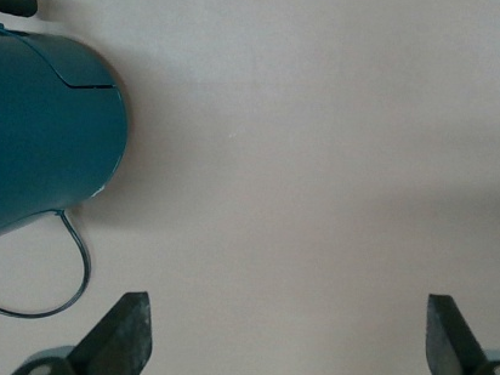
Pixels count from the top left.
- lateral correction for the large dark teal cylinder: Left
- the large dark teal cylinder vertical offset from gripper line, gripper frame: Up: 56 millimetres
